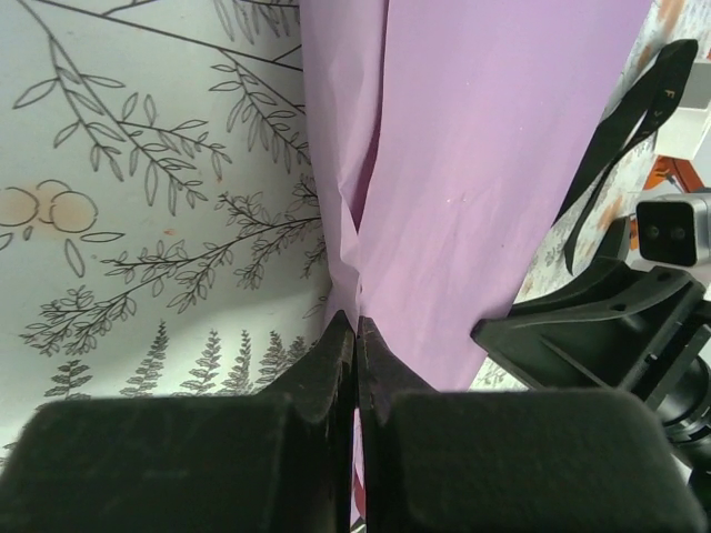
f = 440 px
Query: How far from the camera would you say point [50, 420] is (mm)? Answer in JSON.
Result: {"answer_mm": 33}
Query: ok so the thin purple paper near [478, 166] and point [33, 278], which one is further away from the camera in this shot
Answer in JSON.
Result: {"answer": "thin purple paper near [478, 166]"}
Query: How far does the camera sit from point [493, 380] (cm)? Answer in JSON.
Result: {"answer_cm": 40.2}
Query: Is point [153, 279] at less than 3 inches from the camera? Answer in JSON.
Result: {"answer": false}
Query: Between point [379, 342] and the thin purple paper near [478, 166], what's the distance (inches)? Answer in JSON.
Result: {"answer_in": 4.0}
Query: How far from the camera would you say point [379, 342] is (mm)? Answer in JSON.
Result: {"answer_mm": 119}
